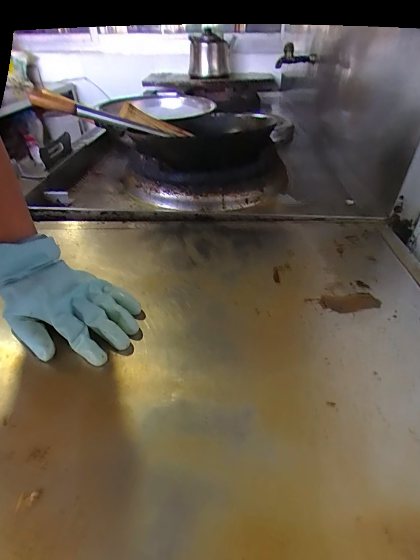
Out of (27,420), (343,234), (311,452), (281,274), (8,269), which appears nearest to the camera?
(311,452)

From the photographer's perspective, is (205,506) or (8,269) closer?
(205,506)

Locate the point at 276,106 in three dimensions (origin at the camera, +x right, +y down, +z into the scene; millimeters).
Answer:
(276, -719, 1283)

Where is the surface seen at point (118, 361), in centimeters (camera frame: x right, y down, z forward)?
(-10.0, 8.9, 33.7)

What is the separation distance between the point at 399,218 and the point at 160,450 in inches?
21.12

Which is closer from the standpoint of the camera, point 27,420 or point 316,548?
point 316,548

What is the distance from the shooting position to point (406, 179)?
0.50 meters

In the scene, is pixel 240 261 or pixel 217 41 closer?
pixel 240 261

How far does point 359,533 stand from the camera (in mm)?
222

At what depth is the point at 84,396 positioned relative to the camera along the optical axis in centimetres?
30.9

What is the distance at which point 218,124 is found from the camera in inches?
33.42

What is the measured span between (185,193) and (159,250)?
20.4 cm

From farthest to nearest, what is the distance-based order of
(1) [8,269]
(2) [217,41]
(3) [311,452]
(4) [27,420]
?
(2) [217,41] → (1) [8,269] → (4) [27,420] → (3) [311,452]

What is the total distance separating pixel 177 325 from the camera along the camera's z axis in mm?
376

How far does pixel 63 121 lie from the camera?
1629 mm

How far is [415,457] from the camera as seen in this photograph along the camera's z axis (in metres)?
0.26

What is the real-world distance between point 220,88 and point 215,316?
1.26m

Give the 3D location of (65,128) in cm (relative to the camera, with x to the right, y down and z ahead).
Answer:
(-77.0, -80.9, 164.8)

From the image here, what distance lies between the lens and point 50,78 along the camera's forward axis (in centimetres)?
169.6

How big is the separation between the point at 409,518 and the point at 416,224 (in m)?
0.48

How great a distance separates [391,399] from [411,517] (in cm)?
9.6

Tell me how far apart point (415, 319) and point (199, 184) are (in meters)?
0.46

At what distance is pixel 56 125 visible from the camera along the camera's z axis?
1.68 metres
